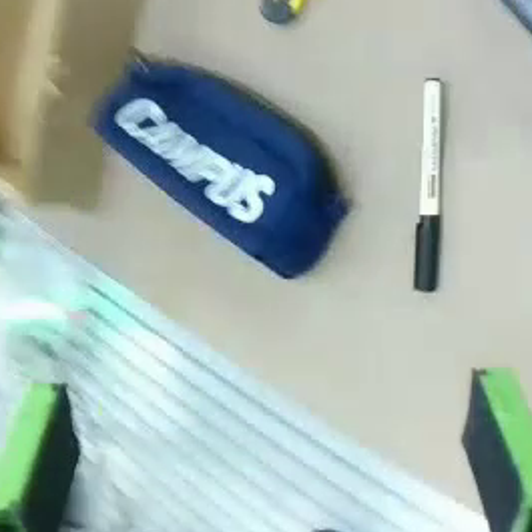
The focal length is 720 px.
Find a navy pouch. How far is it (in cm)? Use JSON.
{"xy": [223, 155], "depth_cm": 51.8}
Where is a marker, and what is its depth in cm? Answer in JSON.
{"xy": [434, 95], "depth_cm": 45.3}
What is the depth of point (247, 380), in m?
0.751
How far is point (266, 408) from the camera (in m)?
0.735
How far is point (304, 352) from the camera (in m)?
0.526
